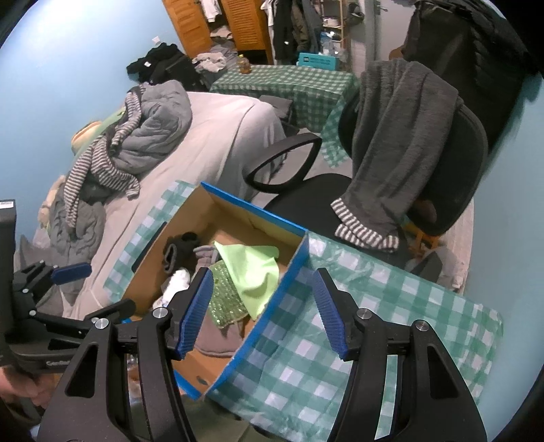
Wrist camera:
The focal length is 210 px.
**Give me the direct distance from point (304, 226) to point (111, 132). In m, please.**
~1.12m

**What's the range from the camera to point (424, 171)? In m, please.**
~0.40m

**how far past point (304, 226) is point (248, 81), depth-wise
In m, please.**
~0.79m

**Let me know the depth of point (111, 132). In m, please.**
~0.86m

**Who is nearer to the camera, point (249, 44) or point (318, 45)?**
Point (318, 45)

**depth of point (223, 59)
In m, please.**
~1.54m

